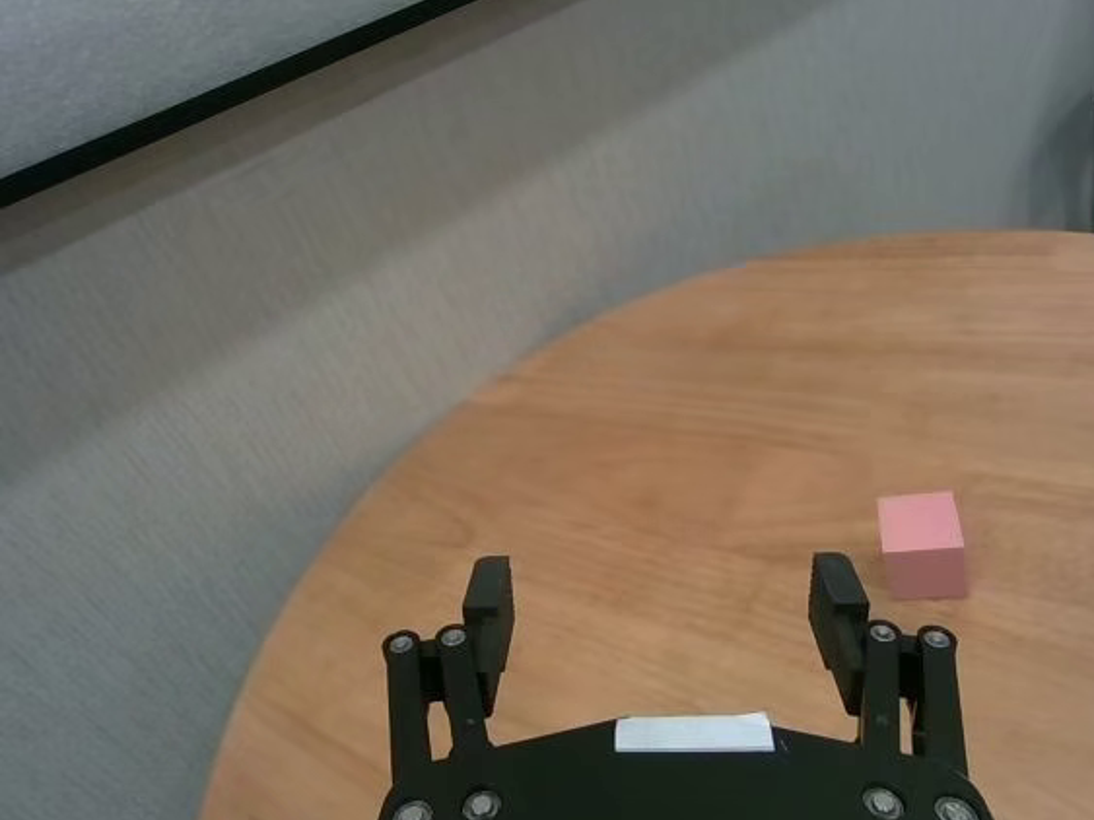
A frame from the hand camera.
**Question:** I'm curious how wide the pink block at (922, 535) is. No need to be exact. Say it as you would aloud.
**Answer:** three centimetres

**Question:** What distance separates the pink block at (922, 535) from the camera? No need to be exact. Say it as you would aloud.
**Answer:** thirty centimetres

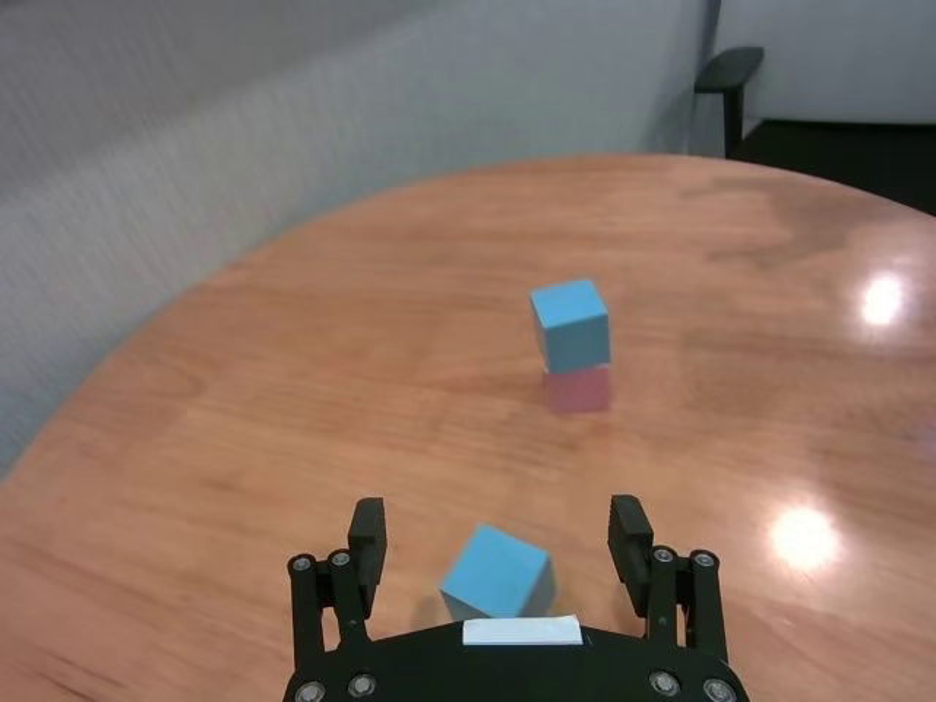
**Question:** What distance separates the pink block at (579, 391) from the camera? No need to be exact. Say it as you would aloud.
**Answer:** twenty-eight centimetres

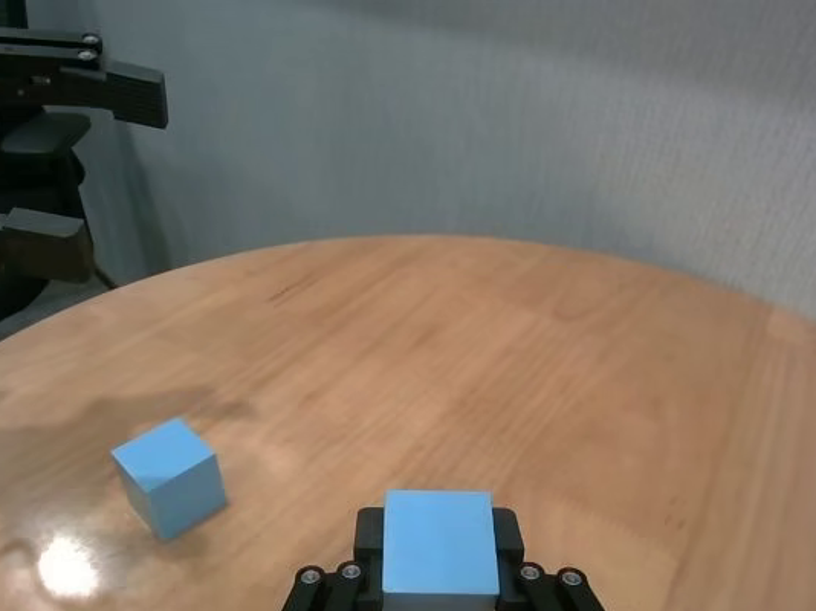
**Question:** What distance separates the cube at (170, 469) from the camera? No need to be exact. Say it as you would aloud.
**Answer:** twenty-three centimetres

